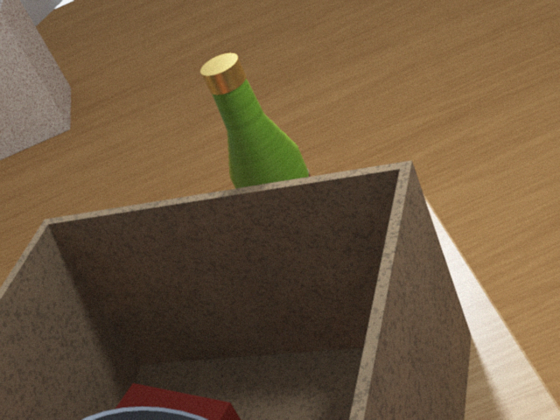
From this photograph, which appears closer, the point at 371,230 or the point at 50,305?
the point at 371,230

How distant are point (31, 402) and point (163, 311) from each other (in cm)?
13.2

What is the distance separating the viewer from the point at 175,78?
353.9cm

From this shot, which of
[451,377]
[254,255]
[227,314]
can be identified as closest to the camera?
[451,377]

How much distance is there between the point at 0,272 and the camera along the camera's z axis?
9.346ft

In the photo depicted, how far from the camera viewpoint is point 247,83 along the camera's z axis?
2.165 ft

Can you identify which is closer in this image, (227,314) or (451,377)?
(451,377)

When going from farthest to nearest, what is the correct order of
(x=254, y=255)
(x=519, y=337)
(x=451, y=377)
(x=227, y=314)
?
(x=519, y=337) > (x=227, y=314) > (x=254, y=255) > (x=451, y=377)

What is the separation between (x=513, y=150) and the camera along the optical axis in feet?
7.789

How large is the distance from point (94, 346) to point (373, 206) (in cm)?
27.2

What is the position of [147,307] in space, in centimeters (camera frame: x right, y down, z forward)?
(-11.0, 8.1, 72.6)

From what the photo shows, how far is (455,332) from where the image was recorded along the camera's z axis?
0.624 m

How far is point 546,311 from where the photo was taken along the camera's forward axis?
1893 mm

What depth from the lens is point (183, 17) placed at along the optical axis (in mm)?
4038

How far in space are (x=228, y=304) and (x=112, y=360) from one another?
0.393 feet

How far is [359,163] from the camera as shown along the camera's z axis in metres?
2.592

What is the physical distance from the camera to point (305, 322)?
69.3cm

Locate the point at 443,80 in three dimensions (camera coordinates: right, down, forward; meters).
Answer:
(0.517, -0.409, 2.781)

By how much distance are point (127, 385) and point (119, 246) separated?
141 millimetres

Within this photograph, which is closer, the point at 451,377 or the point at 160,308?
the point at 451,377

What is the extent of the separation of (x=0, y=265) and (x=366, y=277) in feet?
8.028

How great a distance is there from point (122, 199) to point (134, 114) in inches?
23.16

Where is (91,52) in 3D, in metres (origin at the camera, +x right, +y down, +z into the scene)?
(-0.884, -0.740, 4.115)
